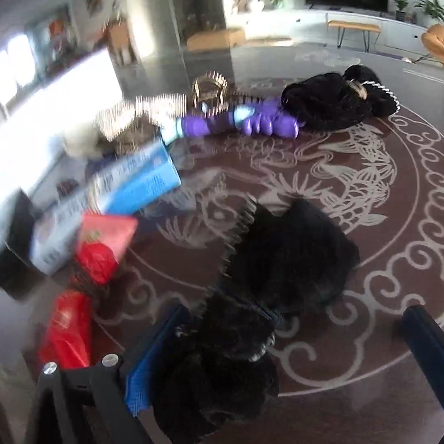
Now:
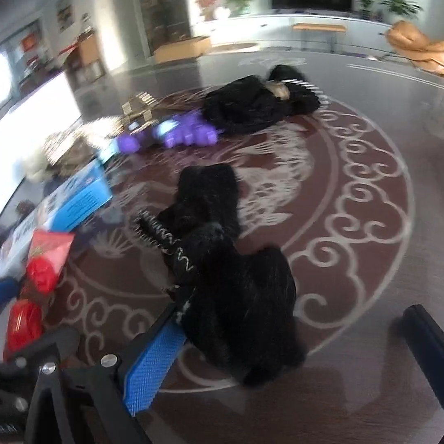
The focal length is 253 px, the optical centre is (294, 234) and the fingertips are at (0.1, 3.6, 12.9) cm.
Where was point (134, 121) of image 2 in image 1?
[204, 103]
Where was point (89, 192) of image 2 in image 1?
[158, 174]
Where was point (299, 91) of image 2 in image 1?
[377, 93]
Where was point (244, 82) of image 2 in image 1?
[326, 78]
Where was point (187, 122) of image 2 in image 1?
[265, 112]
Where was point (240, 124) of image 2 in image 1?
[324, 120]
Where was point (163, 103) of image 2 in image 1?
[229, 89]
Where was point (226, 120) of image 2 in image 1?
[312, 115]
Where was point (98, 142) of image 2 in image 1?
[162, 121]
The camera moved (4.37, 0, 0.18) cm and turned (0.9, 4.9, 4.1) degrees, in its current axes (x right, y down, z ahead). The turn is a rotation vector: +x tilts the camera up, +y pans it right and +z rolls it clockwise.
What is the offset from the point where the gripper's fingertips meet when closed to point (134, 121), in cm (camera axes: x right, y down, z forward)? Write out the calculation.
Match in image 1: (204, 103)
Lens distortion: too large to triangulate
Depth ≈ 18.0 cm
Right of the camera ≈ -14.6 cm
Down from the camera ≈ -10.3 cm
From the fingertips = (right, down, depth) − fingertips = (-14.6, -10.3, 18.0) − (0.1, 3.6, 12.9) = (-14.7, -13.9, 5.1) cm
Between the fingers? no
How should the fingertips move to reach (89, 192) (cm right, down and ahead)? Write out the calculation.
Match in image 1: (158, 174)
Lens distortion: too large to triangulate
Depth ≈ 13.8 cm
Right of the camera ≈ -15.0 cm
Down from the camera ≈ -3.1 cm
From the fingertips = (right, down, depth) − fingertips = (-15.0, -3.1, 13.8) − (0.1, 3.6, 12.9) = (-15.1, -6.7, 0.9) cm
Between the fingers? no
